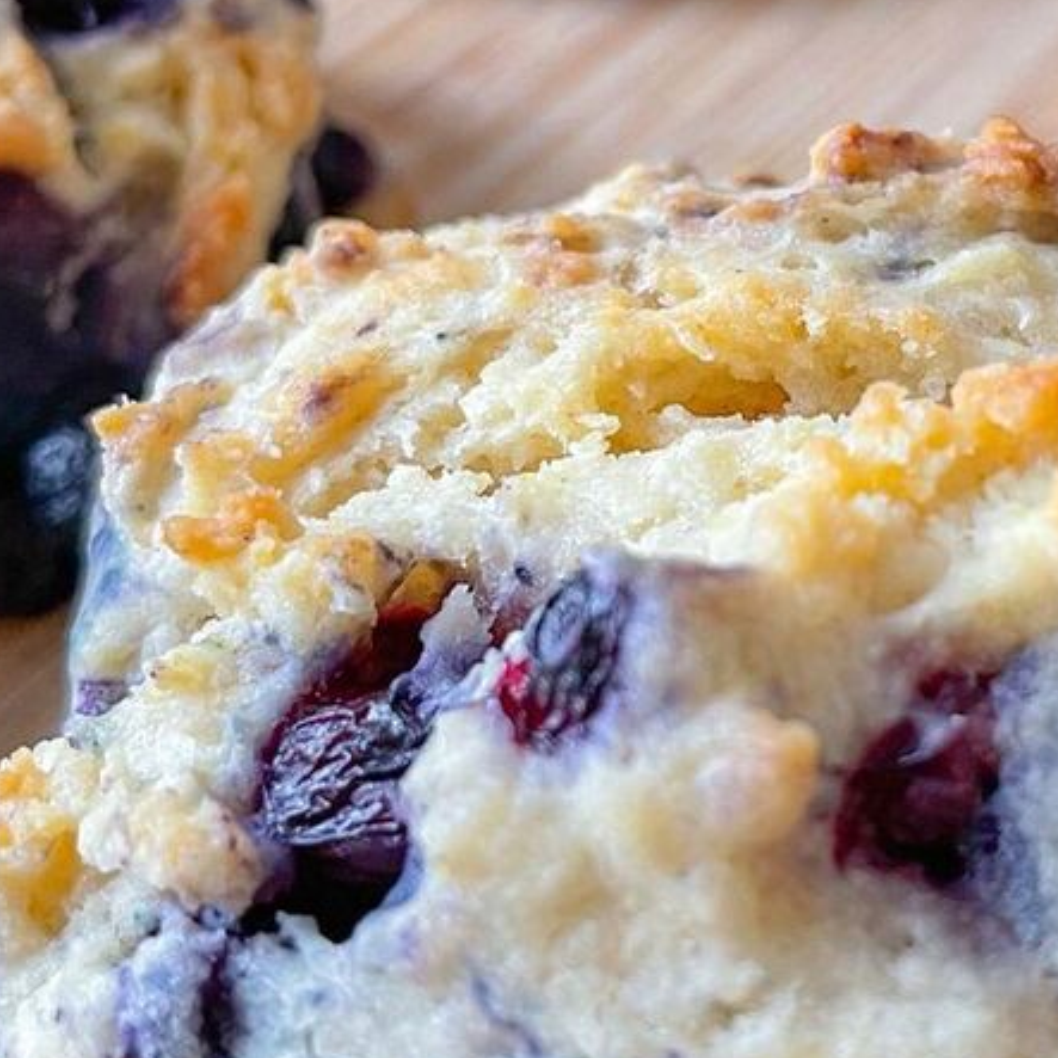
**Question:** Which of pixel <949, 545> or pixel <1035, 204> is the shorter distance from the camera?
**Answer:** pixel <949, 545>

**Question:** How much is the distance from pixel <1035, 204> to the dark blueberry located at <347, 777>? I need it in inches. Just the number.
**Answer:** 2

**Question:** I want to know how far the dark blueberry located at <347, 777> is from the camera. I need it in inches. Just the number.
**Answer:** 6

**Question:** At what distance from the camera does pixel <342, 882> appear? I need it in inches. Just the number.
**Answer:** 6

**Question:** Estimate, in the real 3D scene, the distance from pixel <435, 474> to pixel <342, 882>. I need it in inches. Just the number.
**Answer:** 1

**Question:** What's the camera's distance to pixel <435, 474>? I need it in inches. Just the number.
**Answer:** 7

